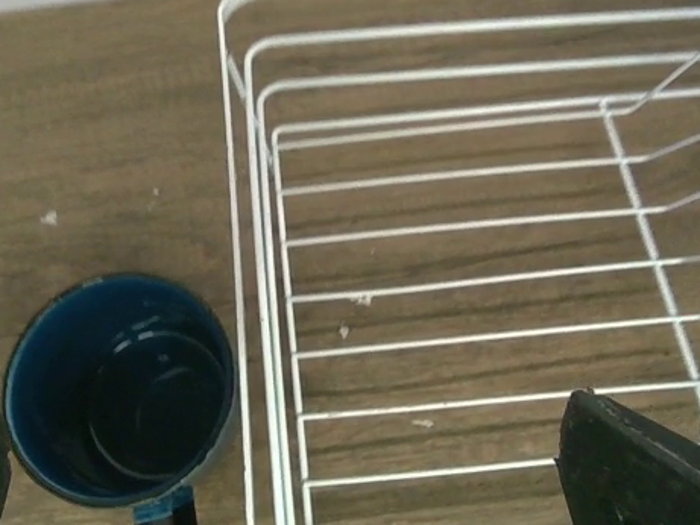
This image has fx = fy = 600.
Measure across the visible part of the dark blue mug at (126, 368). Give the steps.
Actual span ≈ 8.6 cm
Endpoints: (94, 505), (148, 275)
Span in the image = sqrt((148 - 94)^2 + (505 - 275)^2) = 236 px
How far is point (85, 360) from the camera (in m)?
0.285
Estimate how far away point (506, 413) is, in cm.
29.9
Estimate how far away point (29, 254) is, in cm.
34.0
